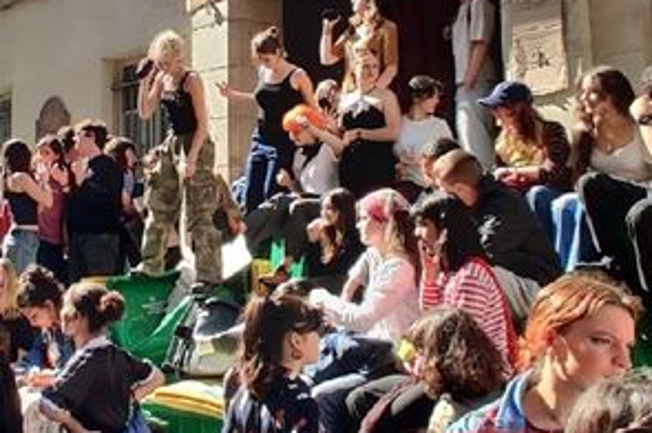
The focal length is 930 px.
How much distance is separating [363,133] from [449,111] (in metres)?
2.76

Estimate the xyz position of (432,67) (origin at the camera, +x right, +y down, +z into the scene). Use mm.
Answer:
(1049, -1501, 9741)

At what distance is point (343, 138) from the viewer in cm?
700

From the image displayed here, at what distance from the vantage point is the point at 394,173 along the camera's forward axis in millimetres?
6861

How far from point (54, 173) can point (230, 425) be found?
485 cm

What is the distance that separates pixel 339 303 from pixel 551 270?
1.04 m

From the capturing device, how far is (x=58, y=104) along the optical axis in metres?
13.1

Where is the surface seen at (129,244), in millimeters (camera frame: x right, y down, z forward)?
(-1676, 233, 7803)

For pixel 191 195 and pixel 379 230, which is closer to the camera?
pixel 379 230

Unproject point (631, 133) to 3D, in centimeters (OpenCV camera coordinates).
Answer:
(147, -40, 480)

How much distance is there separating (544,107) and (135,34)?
19.7 ft

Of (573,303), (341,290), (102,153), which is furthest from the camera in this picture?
(102,153)

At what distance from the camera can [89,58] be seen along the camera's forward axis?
12663 millimetres

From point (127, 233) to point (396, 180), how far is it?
235 centimetres

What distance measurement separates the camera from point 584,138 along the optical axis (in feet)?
15.9

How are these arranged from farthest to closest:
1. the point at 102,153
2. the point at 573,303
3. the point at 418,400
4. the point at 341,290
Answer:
the point at 102,153 > the point at 341,290 > the point at 418,400 > the point at 573,303

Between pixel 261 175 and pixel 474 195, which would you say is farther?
pixel 261 175

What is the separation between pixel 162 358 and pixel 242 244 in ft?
3.42

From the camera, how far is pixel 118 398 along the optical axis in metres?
3.93

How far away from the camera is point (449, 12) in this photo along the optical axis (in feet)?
31.7

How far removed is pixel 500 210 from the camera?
4.55 meters

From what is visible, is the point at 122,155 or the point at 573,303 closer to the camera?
the point at 573,303

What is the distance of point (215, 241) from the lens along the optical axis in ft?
22.4
